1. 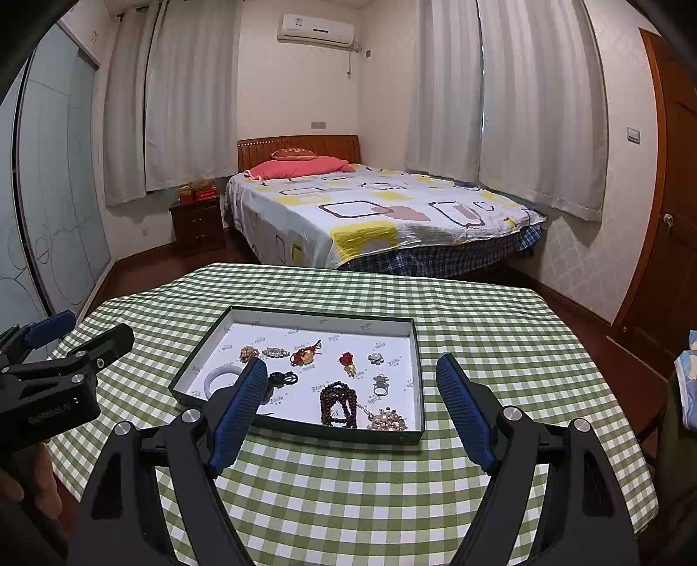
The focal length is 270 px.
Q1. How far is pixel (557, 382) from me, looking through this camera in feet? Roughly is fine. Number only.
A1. 1

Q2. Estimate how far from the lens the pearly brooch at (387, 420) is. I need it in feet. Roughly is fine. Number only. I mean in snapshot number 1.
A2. 1

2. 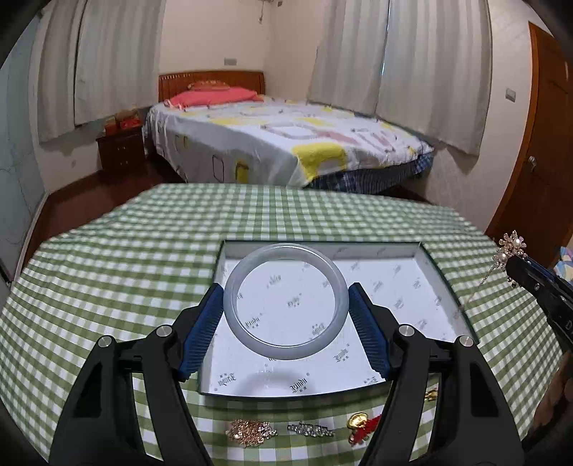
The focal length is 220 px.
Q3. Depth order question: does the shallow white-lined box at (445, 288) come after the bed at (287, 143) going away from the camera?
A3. no

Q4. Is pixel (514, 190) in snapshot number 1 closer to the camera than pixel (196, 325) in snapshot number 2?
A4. no

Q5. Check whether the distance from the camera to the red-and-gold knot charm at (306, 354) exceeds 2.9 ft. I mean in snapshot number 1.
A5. no

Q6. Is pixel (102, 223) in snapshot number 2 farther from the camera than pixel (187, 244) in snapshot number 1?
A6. no

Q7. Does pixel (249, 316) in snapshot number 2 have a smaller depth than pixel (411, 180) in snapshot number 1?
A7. yes

